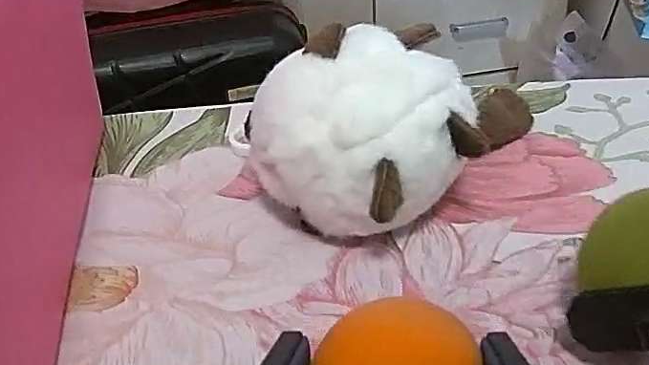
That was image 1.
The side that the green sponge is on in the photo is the right.
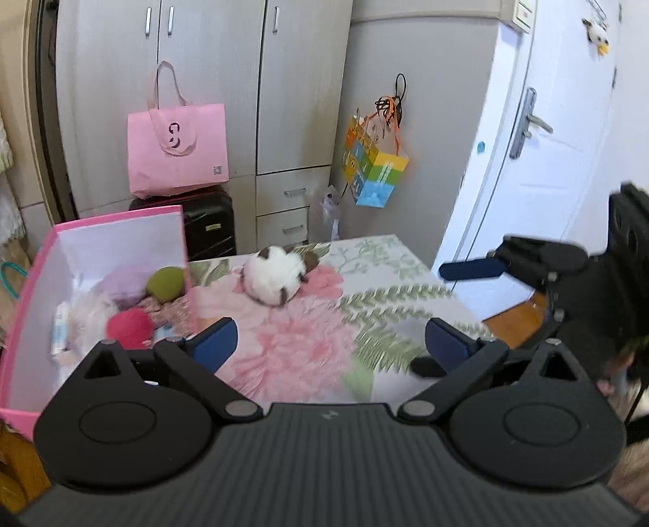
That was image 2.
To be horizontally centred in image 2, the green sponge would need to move right.
